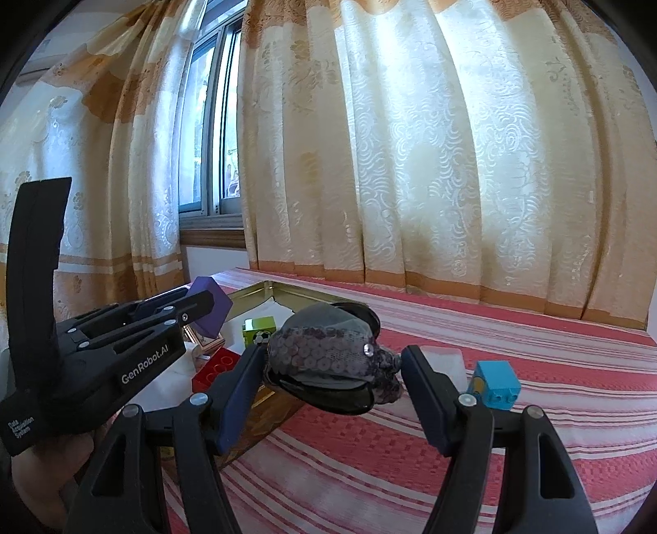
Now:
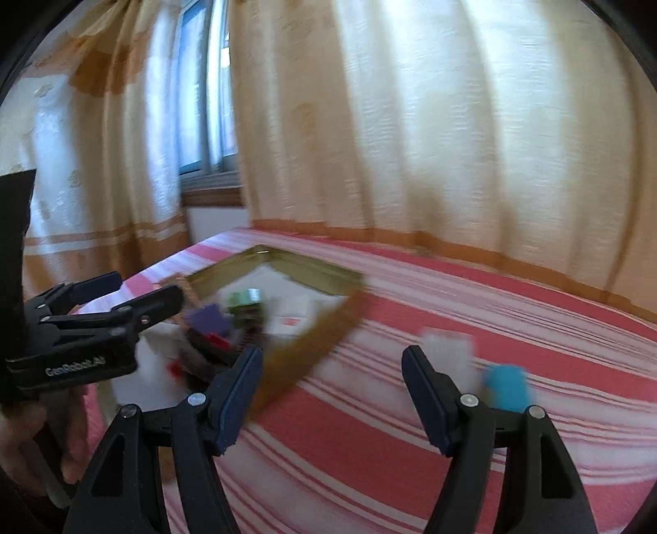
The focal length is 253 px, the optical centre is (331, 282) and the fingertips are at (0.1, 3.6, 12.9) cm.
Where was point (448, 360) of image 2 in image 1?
[443, 368]
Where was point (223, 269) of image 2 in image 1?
[230, 302]
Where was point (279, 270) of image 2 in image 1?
[282, 305]
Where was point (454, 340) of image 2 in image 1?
[445, 357]
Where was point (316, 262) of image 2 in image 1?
[321, 295]
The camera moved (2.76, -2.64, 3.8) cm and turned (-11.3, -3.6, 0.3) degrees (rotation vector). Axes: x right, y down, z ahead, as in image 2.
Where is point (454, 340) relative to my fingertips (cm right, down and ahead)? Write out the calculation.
In image 1: (445, 357)
Lens distortion: large, but it mostly cancels out here
Corrected for the turn = (445, 357) rotated by (11.3, 3.6, -0.3) degrees = (460, 306)
Shift in y = 306 - 340 = -34 px
Pixels from centre = 306 - 282 = 24 px
Depth = (focal length * move down - pixels from centre * move ahead) / shift = (253 * (-2.64) - 24 * 3.8) / (-34) = (-667.92 - 91.2) / (-34) = -759.12 / (-34) = 22.3 cm
Right of the camera ≈ 12.1 cm
Down from the camera ≈ 5.7 cm
Offset = (right, down, depth) - fingertips = (12.1, 5.7, 22.3) - (0.1, 3.6, 12.9) = (12.0, 2.1, 9.4) cm
Would the fingertips close on that exact spot? no
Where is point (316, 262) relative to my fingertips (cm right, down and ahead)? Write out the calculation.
In image 1: (321, 295)
Lens distortion: small
Corrected for the turn = (321, 295) rotated by (11.3, 3.6, -0.3) degrees = (337, 245)
Shift in x = 337 - 316 = 21 px
Pixels from centre = 337 - 331 = 6 px
Depth = (focal length * move right - pixels from centre * move ahead) / shift = (253 * 2.76 - 6 * 3.8) / 21 = (698.28 - 22.8) / 21 = 675.48 / 21 = 32.2 cm
Right of the camera = (x - centre x) * depth / focal length = (316 - 331) * 32.2 / 253 = -1.9 cm
Down from the camera = (y - centre y) * depth / focal length = (262 - 282) * 32.2 / 253 = -2.5 cm
Offset = (right, down, depth) - fingertips = (-1.9, -2.5, 32.2) - (0.1, 3.6, 12.9) = (-2.0, -6.1, 19.3) cm
Would the fingertips close on that exact spot? no
